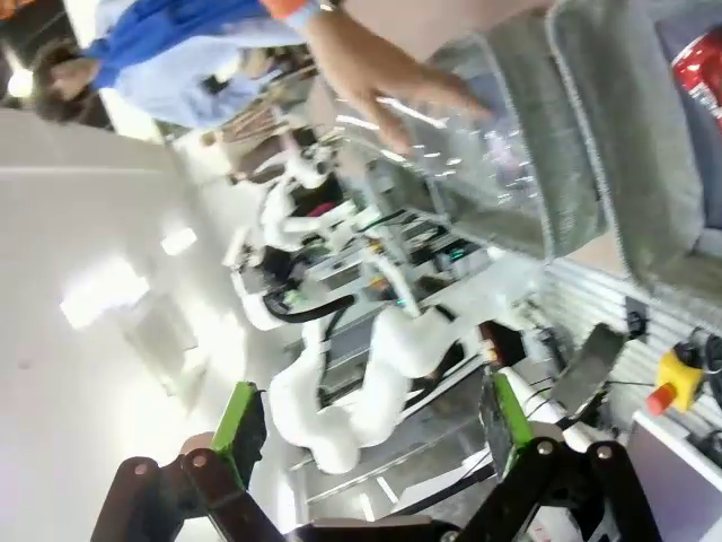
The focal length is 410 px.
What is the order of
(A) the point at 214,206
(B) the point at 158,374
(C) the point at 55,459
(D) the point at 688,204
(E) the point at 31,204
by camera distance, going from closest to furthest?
1. (D) the point at 688,204
2. (C) the point at 55,459
3. (E) the point at 31,204
4. (B) the point at 158,374
5. (A) the point at 214,206

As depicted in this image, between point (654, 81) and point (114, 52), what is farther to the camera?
point (114, 52)

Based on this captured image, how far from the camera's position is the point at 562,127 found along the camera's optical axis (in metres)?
0.291

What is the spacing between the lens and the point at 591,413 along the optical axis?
804 millimetres

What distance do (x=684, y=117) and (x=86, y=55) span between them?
1303 mm

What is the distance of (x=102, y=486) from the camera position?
1.488 m

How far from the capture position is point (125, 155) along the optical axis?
11.439 ft

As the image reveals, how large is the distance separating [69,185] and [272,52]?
7.411ft

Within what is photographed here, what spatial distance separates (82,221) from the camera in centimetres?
236.3

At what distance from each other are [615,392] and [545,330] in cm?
22.6

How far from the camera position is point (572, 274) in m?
0.736

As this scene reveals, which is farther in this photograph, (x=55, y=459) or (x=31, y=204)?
(x=31, y=204)

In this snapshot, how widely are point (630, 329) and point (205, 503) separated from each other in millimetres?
728

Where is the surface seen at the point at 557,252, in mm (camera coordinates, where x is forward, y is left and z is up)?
(325, -170, 22)

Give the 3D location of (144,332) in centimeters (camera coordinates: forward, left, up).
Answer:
(255.7, 151.4, -38.0)

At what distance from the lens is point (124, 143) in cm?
356.4

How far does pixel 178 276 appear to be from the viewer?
3.544 metres

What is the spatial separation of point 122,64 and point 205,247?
4.041 metres

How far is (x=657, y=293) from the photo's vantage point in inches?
9.66

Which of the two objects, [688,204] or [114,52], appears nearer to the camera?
[688,204]

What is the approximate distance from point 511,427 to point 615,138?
0.796 ft

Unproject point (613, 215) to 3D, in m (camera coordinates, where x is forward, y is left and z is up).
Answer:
(0.252, -0.180, 0.045)

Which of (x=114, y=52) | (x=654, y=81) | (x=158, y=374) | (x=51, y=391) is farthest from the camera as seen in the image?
(x=158, y=374)
